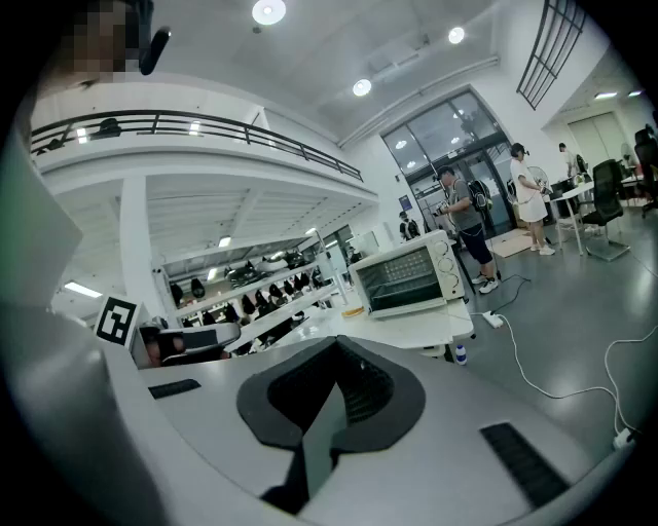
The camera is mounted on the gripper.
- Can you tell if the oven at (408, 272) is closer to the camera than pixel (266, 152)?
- yes
